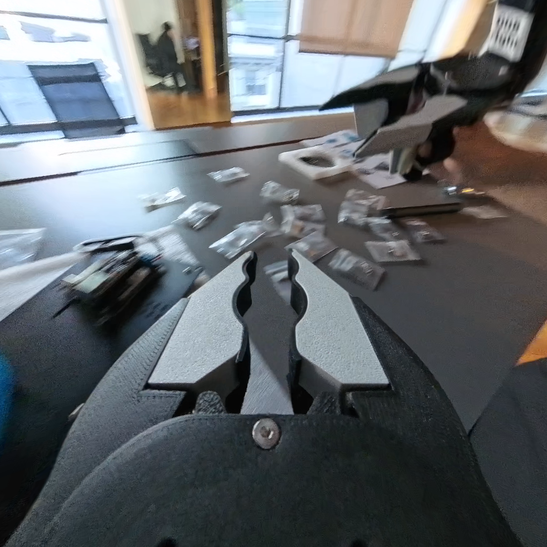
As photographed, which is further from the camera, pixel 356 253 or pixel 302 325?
pixel 356 253

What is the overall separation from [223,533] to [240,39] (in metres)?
4.21

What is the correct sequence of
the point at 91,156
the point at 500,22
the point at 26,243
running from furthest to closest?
the point at 91,156 > the point at 26,243 > the point at 500,22

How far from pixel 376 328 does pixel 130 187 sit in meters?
0.44

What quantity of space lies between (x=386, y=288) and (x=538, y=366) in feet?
0.48

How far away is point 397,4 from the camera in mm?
3580

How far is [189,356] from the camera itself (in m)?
0.07

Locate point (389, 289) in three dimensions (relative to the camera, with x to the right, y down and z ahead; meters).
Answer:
(0.137, 0.019, 0.271)

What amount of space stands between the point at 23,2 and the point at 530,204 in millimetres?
3743

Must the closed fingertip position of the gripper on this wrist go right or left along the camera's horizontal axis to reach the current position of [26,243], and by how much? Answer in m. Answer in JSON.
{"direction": "left", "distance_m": 0.292}

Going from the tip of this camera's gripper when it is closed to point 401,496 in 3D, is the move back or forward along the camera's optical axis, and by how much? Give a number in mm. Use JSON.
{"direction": "back", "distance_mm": 111}

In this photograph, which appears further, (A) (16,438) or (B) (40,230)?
(B) (40,230)

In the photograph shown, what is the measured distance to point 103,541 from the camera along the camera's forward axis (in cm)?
3.7

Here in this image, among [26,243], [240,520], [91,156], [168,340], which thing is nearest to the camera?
[240,520]

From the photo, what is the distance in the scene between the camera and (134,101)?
2627 mm

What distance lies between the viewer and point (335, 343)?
75 millimetres

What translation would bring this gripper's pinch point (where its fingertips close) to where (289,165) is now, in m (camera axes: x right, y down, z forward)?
(0.036, -0.221, 0.347)

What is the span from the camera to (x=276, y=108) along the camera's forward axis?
372.1 centimetres

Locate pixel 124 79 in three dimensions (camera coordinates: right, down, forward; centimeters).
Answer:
(-166.1, -216.4, 256.5)

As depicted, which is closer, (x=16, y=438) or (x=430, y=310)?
(x=16, y=438)

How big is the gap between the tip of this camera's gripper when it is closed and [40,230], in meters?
0.33

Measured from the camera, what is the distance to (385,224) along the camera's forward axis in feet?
1.18

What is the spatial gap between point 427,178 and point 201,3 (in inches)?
116.30

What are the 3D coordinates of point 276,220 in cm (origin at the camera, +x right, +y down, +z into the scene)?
(0.5, -8.2, 35.4)

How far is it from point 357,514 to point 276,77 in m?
4.53

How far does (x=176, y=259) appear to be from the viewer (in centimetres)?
26.3

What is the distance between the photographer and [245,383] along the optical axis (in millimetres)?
182
